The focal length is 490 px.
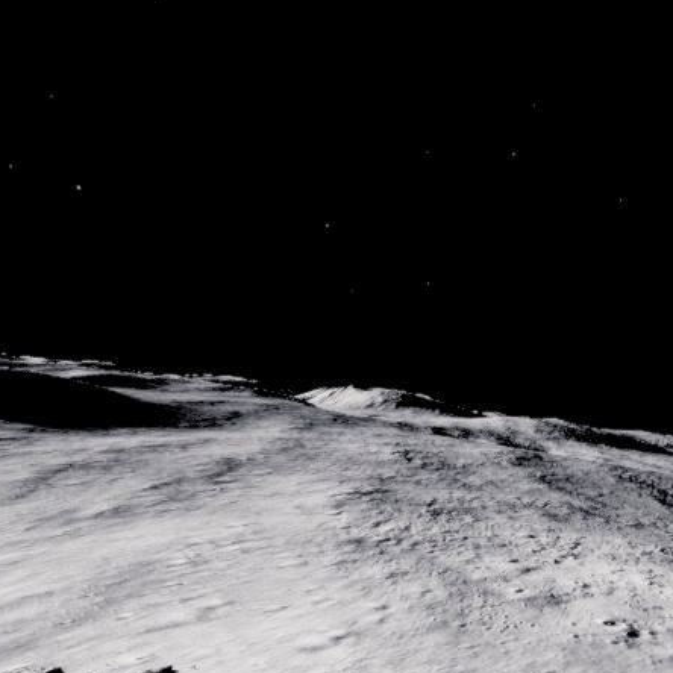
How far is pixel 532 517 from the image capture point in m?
43.4

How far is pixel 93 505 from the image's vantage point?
137ft

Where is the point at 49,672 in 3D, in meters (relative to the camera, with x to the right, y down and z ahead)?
(-8.32, 9.92, 13.58)

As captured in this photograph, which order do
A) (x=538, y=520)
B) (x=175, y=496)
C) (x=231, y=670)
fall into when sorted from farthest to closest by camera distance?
(x=175, y=496) > (x=538, y=520) > (x=231, y=670)

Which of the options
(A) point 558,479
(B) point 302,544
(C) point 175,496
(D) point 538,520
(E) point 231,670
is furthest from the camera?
(A) point 558,479

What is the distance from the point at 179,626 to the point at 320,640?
224 inches

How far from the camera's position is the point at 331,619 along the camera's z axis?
16.7 metres

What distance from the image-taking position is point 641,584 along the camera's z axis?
2231 centimetres

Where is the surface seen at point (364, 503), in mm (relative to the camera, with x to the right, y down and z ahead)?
(2698, 16370, 44477)

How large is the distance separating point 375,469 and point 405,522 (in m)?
27.1

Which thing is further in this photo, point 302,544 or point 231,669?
point 302,544

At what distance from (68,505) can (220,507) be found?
13184 mm

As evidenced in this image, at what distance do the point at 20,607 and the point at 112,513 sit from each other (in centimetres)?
1903

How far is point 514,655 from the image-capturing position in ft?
42.6

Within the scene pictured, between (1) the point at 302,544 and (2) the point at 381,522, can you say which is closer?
(1) the point at 302,544

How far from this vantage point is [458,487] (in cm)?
5672

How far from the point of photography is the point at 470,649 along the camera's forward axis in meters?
13.5

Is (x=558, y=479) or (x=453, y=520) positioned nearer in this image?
(x=453, y=520)

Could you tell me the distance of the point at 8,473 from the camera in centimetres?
5254

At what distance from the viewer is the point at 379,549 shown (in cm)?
2867

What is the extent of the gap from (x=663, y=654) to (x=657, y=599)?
7.88 metres

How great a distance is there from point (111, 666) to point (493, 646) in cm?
1144

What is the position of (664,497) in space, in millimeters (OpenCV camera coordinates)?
(44682, 22779, 63213)
